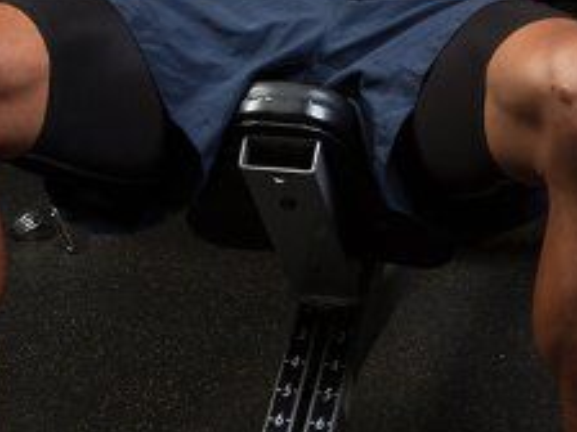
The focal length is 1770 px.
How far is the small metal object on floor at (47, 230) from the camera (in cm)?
236.7
